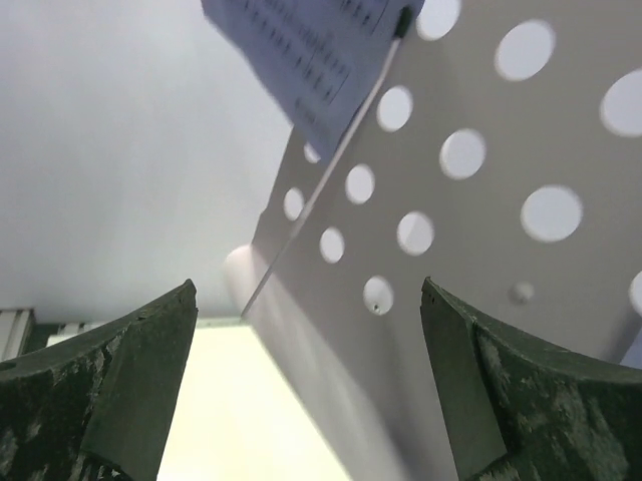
- The spot at (513, 124) or the spot at (382, 110), farther from camera?
- the spot at (382, 110)
- Would you say the spot at (428, 267) sits under 34 centimetres away from the camera? True or false?
- true
- Depth estimate for the spot at (180, 37), please. Give it in centimeters. Roughly is fine. Write numbers in words.
- fifty-two centimetres
- So how far away from us is the spot at (229, 129) in this picture in centimeters? Roughly is fine. Write numbers in words.
- sixty-three centimetres
- How far is the spot at (250, 344) from me, looking through this camera in centimeters? Roughly is fine. Write numbers in words.
- eighty centimetres
